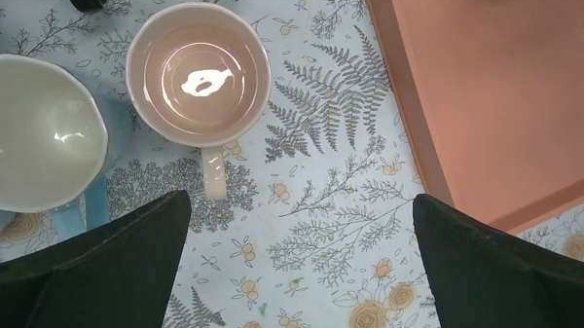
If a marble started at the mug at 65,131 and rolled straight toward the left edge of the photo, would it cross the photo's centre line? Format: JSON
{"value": "no"}
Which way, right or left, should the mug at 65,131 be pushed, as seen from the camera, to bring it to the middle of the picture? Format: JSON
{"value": "right"}
